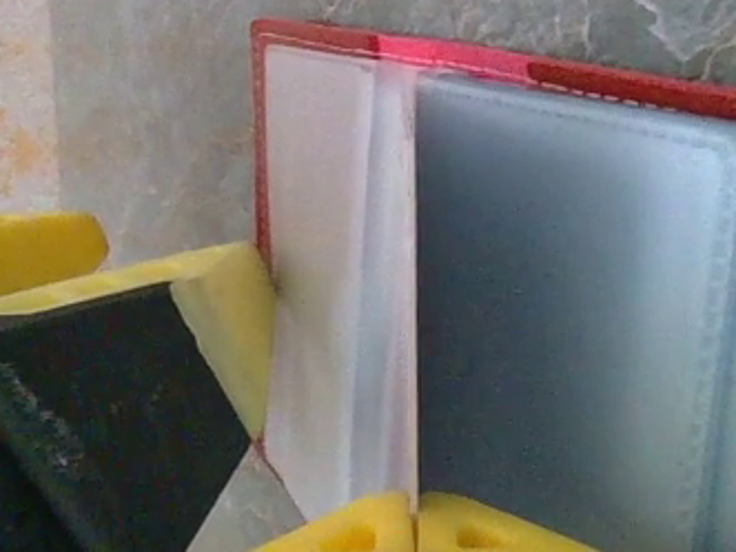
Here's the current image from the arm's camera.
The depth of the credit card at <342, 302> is 6 inches.
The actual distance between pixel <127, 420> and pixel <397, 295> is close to 2 inches.
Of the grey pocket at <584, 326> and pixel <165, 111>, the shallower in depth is the grey pocket at <584, 326>.
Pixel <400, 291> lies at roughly 5 inches from the camera.
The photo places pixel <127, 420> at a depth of 6 inches.
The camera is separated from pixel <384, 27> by 6 inches.
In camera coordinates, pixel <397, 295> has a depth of 5 inches.
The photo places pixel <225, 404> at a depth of 7 inches.
